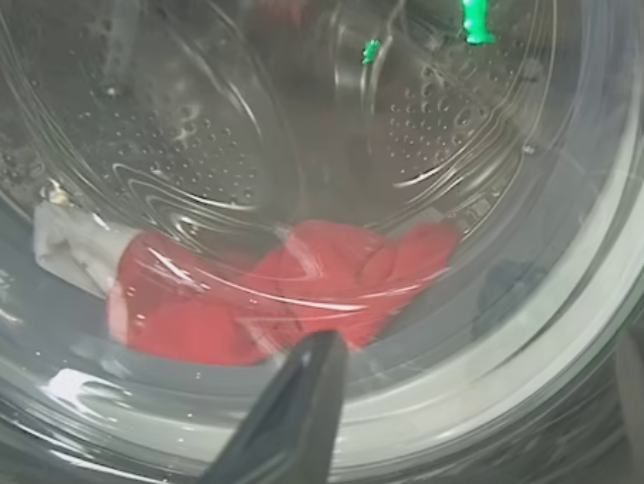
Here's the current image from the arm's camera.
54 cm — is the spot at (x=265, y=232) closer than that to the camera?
Yes.
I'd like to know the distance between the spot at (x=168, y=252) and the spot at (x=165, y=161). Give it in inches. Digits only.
1.7
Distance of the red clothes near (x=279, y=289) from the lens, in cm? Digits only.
34.8
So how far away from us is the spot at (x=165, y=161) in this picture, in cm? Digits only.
34.1
